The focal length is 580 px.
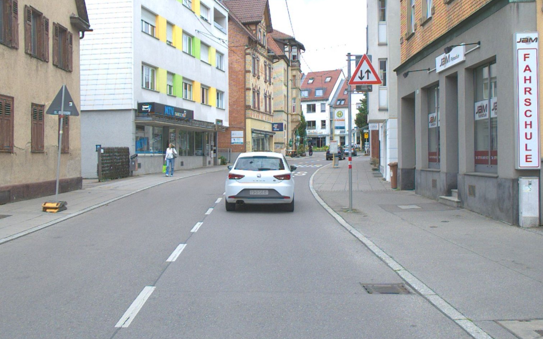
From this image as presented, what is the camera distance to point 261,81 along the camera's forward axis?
60.4m

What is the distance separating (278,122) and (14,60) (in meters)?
56.6

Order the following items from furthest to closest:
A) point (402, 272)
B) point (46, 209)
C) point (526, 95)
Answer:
point (46, 209), point (526, 95), point (402, 272)

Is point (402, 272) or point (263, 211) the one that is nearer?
point (402, 272)

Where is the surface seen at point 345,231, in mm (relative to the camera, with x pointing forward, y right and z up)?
(11238, 1429, -1136)

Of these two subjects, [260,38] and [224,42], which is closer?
[224,42]

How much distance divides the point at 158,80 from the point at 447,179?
22974 mm

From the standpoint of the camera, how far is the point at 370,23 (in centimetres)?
2589

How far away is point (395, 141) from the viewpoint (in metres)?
25.2

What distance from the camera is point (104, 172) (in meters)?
27.1

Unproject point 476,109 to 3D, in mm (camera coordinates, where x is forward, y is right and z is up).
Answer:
(13943, 4917, 1363)

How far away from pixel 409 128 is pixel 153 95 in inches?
702

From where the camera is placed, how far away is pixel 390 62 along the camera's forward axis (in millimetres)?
25116

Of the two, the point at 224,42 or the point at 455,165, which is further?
the point at 224,42

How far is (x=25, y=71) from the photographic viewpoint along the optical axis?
1653 centimetres

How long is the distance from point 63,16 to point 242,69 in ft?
121

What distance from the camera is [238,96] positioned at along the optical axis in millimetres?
56340

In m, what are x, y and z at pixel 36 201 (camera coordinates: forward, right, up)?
(16.70, -6.75, -0.88)

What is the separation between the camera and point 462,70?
557 inches

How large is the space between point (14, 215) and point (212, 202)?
5.60 metres

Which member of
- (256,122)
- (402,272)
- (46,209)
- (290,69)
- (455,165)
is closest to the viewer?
(402,272)

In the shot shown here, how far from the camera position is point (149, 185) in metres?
23.9

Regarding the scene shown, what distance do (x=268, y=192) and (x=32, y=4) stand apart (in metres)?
9.39
